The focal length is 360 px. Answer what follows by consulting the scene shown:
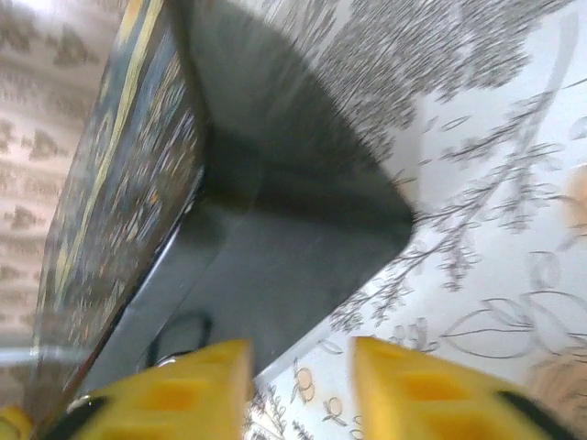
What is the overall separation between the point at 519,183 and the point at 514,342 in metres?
0.05

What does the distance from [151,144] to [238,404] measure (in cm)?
7.5

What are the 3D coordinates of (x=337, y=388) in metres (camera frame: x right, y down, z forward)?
(0.017, 0.068, 0.144)

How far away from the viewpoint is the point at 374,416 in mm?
66

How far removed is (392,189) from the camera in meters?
0.14

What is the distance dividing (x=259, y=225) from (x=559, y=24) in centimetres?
10.8

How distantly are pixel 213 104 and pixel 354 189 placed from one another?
0.157 ft

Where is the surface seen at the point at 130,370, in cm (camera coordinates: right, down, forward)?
(-5.7, 5.2, 12.2)

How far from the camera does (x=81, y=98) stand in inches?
17.00

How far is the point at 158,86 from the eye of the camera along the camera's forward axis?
0.367 ft

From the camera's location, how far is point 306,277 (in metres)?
0.12

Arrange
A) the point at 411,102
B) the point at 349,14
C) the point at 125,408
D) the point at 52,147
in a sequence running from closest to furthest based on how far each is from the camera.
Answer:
1. the point at 125,408
2. the point at 411,102
3. the point at 349,14
4. the point at 52,147

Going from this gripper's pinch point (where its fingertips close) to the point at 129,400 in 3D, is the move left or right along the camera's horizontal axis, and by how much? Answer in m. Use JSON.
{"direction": "left", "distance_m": 0.031}

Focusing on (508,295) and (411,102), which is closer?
(508,295)

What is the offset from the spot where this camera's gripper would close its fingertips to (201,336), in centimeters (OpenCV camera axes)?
(-3.3, 0.4, 2.8)

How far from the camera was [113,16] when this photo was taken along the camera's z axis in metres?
0.38

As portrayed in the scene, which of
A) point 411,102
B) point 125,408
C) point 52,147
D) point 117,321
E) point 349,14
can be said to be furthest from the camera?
point 52,147

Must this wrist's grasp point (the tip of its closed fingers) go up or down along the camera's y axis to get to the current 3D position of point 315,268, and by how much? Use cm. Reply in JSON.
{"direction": "up", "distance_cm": 2.0}

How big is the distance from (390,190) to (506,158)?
0.04 metres

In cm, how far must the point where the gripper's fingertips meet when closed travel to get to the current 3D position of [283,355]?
8.5

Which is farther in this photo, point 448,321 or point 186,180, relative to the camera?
point 448,321

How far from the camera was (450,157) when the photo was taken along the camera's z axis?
0.12m

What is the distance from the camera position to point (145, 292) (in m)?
0.09

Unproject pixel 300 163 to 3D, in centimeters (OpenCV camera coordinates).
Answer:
(0.1, -1.5, 9.6)

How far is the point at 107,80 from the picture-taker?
0.633 ft

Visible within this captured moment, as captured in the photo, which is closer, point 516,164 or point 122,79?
point 516,164

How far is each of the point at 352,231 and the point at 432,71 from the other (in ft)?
0.25
